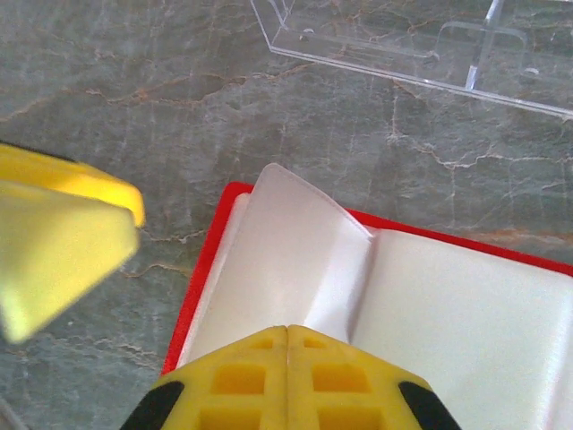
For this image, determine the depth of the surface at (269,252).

14.4 cm.

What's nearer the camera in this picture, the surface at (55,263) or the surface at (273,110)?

The surface at (55,263).

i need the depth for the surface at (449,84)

14.3 cm.

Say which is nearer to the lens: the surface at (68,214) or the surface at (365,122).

The surface at (68,214).

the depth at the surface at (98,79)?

22.6 cm.

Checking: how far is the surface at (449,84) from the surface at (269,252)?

10.1 cm.

